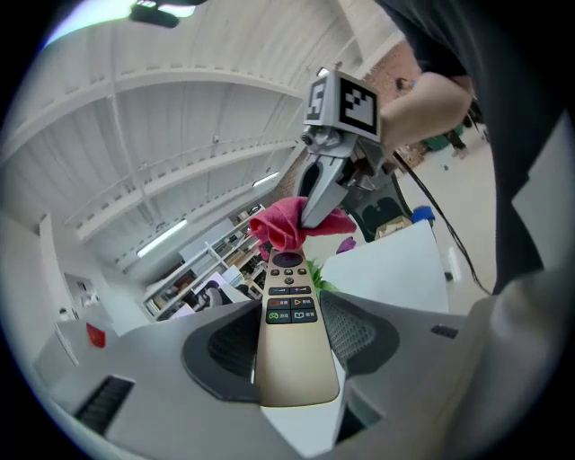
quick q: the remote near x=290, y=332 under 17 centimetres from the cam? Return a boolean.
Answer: true
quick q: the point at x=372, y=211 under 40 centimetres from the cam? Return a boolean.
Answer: false
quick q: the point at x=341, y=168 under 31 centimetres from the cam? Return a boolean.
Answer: true
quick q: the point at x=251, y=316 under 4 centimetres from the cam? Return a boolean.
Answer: false
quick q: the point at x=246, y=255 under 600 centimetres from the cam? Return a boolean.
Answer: true
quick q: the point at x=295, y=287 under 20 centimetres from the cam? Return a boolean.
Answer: true
